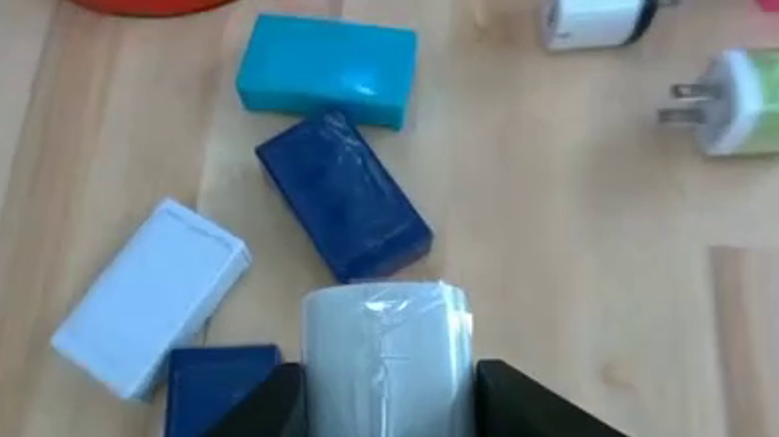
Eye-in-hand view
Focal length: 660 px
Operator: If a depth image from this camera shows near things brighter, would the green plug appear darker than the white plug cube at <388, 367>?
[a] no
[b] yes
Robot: b
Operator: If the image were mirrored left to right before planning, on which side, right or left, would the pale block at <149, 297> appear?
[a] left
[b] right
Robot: b
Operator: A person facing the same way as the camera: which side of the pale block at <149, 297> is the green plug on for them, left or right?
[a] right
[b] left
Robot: a
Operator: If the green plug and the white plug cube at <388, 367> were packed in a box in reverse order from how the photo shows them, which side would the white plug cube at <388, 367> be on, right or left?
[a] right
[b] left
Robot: a
